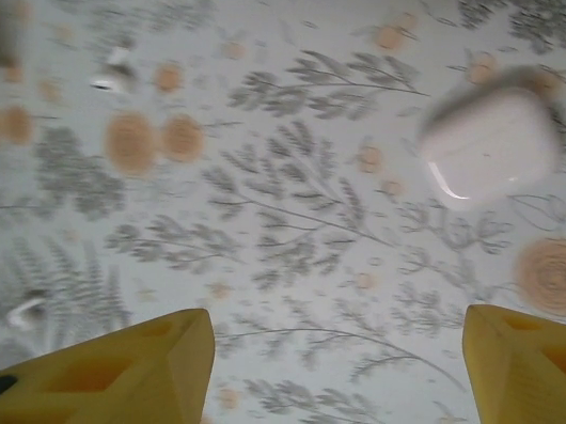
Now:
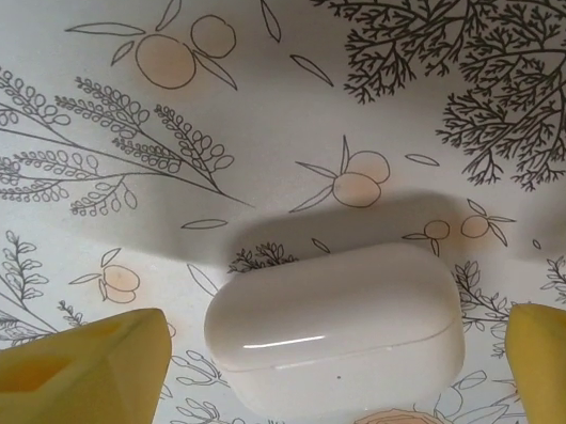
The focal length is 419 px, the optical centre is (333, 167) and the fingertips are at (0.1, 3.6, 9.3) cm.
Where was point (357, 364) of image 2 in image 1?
[492, 142]
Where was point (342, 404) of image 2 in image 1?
[496, 180]
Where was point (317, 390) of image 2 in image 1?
[476, 168]
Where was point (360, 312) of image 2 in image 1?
[487, 110]
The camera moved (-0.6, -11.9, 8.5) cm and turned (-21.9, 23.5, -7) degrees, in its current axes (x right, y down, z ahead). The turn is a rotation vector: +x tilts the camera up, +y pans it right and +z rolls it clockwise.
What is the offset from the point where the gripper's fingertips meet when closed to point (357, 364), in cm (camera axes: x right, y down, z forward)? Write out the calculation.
Same point in image 1: (492, 142)
Lens distortion: small
Corrected for the turn = (492, 142) rotated by (21.9, -23.5, 7) degrees = (330, -15)
Parallax in y = -15 - 364 = -379 px
Pixels from centre = -15 - 167 = -182 px
Depth = (focal length × move down - pixels from centre × move ahead) / parallax = (419 × (-11.9) - (-182) × 8.5) / (-379) = (-4986.1 - (-1547)) / (-379) = -3439.1 / (-379) = 9.1 cm
Right of the camera = (x - centre x) × depth / focal length = (357 - 333) × 9.1 / 419 = 0.5 cm
Down from the camera = (y - centre y) × depth / focal length = (364 - 167) × 9.1 / 419 = 4.3 cm
From the fingertips = (right, down, depth) - fingertips = (0.5, 4.3, 9.1) - (0.1, 3.6, 9.3) = (0.4, 0.7, -0.2) cm
Is that point where the fingertips would close? yes
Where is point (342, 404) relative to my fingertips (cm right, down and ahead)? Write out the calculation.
Same point in image 1: (496, 180)
Lens distortion: small
Corrected for the turn = (496, 180) rotated by (21.9, -23.5, 7) degrees = (326, 26)
Parallax in y = 26 - 404 = -378 px
Pixels from centre = 26 - 167 = -141 px
Depth = (focal length × move down - pixels from centre × move ahead) / parallax = (419 × (-11.9) - (-141) × 8.5) / (-378) = (-4986.1 - (-1198.5)) / (-378) = -3787.6 / (-378) = 10.0 cm
Right of the camera = (x - centre x) × depth / focal length = (342 - 333) × 10.0 / 419 = 0.2 cm
Down from the camera = (y - centre y) × depth / focal length = (404 - 167) × 10.0 / 419 = 5.7 cm
From the fingertips = (right, down, depth) - fingertips = (0.2, 5.7, 10.0) - (0.1, 3.6, 9.3) = (0.1, 2.1, 0.7) cm
Is that point where the fingertips would close? no
